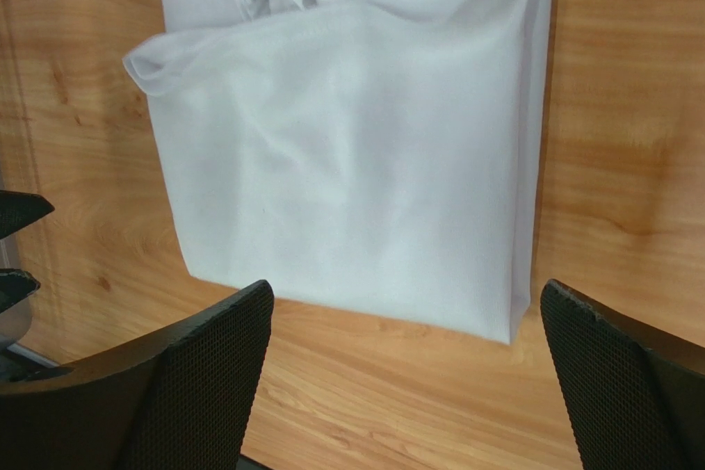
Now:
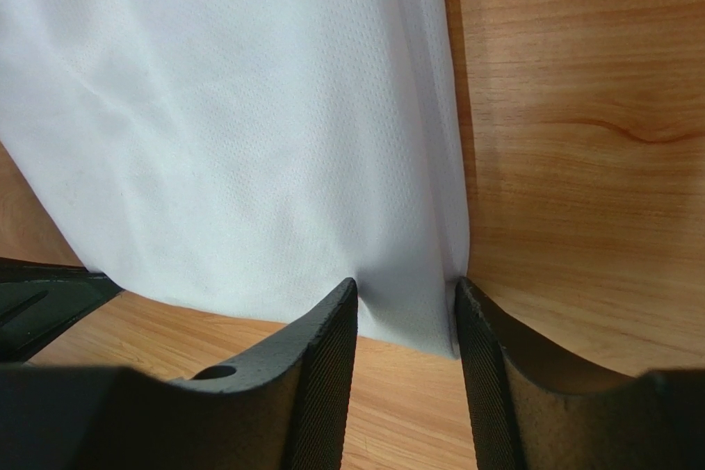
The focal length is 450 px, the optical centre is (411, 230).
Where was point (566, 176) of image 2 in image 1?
[584, 243]
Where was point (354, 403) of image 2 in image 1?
[398, 388]
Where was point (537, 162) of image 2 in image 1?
[568, 233]
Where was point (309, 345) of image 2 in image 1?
on the gripper
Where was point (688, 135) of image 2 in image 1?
[649, 232]
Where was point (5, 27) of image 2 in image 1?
[203, 85]
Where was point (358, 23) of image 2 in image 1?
[487, 145]
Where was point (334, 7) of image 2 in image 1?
[474, 133]
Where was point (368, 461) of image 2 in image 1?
[395, 438]
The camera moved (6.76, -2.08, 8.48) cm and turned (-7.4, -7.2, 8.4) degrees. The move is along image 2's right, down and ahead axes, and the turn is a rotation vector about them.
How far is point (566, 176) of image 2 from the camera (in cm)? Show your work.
In image 1: (584, 243)
Lens distortion: small
Without the rotation = (584, 243) rotated by (7.4, 7.2, -8.4) degrees = (650, 152)
Parallax in x = 650 − 566 = 84 px
Pixels from centre = 650 − 411 = 239 px
Depth = (focal length × move right − pixels from centre × move ahead) / parallax = (450 × 6.76 − 239 × 8.48) / 84 = (3042 − 2026.72) / 84 = 1015.28 / 84 = 12.1 cm
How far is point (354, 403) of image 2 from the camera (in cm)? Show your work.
In image 1: (398, 388)
Lens distortion: small
Without the rotation = (398, 388) rotated by (7.4, 7.2, -8.4) degrees = (472, 322)
Parallax in x = 472 − 354 = 118 px
Pixels from centre = 472 − 411 = 61 px
Depth = (focal length × move right − pixels from centre × move ahead) / parallax = (450 × 6.76 − 61 × 8.48) / 118 = (3042 − 517.28) / 118 = 2524.72 / 118 = 21.4 cm
